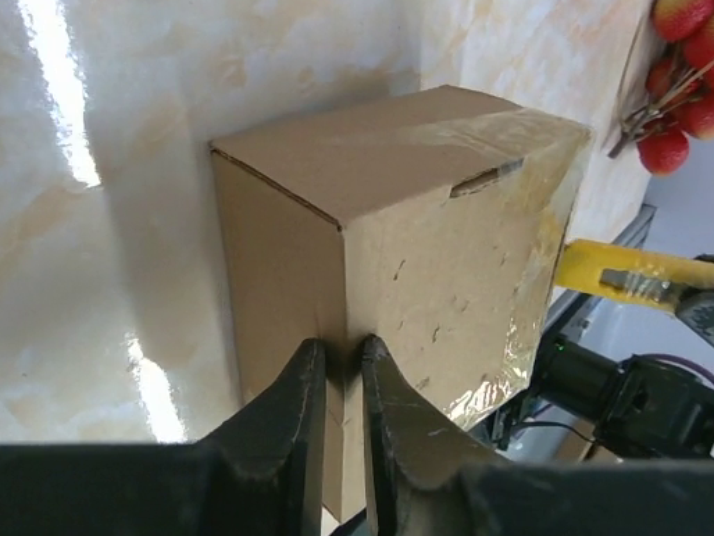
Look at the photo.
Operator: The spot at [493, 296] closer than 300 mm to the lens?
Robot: Yes.
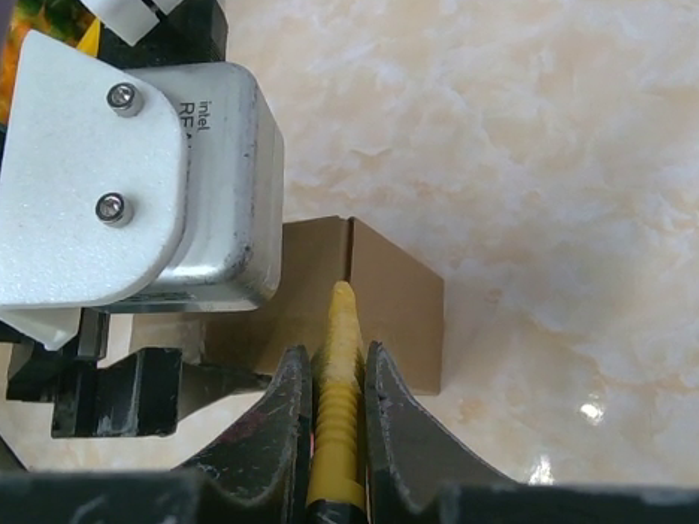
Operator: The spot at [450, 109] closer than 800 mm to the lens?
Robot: Yes.
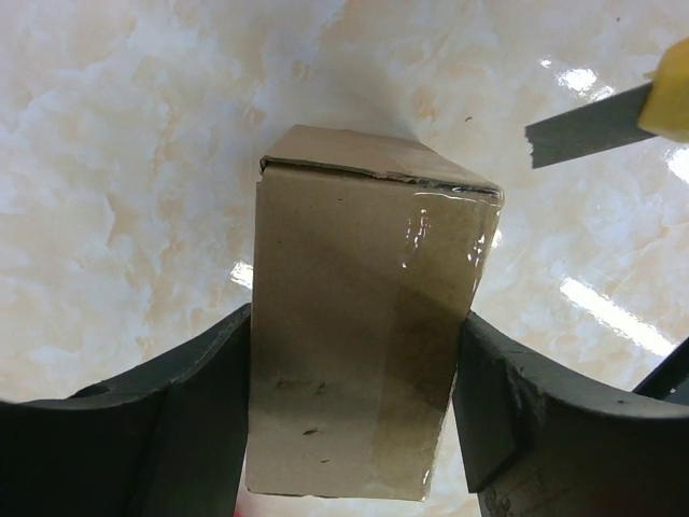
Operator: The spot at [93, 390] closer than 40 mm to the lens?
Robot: No.
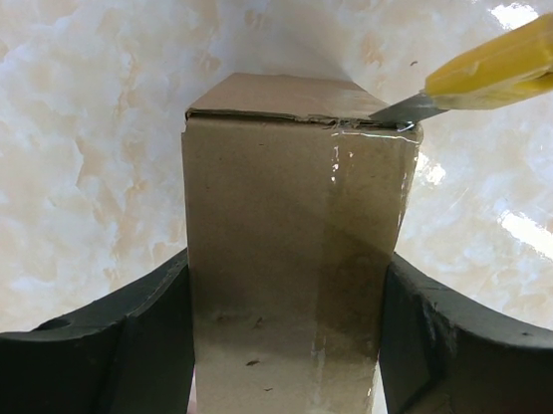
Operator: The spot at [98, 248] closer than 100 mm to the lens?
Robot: No.
